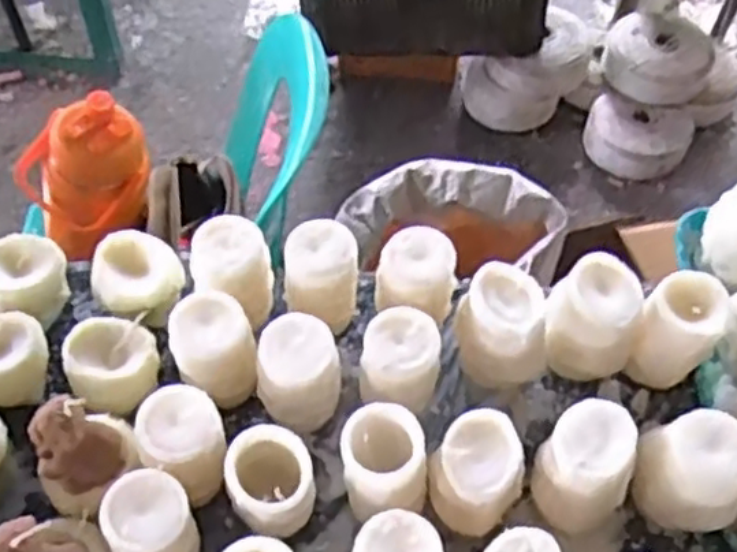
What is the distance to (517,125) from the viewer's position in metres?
1.81

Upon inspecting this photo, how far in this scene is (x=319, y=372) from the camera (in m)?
0.65

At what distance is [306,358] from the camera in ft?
2.11

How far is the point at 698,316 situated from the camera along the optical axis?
0.67 m

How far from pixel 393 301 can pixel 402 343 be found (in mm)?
66

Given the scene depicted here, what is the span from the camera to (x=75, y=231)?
1.02 meters

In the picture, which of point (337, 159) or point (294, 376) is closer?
point (294, 376)

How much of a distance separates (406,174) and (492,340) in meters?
0.46

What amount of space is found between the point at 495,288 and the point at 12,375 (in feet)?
1.29

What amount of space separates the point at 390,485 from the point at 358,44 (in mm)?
1222

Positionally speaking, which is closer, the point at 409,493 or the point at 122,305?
the point at 409,493

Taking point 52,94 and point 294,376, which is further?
point 52,94

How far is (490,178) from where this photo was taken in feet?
3.54

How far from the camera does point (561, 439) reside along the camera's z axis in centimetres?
61.6

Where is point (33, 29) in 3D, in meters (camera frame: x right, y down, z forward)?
(-0.770, -0.568, 1.967)

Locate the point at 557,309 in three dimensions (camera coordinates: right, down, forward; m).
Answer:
(0.151, 0.027, 0.688)

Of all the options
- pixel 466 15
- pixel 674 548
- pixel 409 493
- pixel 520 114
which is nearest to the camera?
pixel 409 493

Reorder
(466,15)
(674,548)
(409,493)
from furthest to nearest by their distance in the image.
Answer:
(466,15)
(674,548)
(409,493)

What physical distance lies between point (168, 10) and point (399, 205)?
120.6cm

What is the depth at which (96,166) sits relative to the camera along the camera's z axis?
97.7 cm

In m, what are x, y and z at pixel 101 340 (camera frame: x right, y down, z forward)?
(-0.216, 0.053, 0.693)

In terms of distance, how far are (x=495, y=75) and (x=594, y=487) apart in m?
1.29

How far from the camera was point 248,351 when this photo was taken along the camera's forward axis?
673 mm
